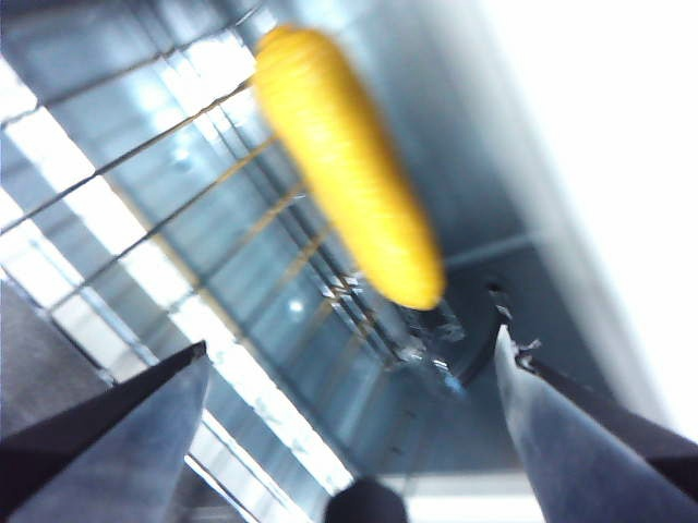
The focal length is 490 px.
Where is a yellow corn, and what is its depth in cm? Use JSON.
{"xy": [316, 104], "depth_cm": 19.3}
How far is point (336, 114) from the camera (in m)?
0.194
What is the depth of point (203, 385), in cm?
10.8
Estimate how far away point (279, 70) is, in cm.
19.2
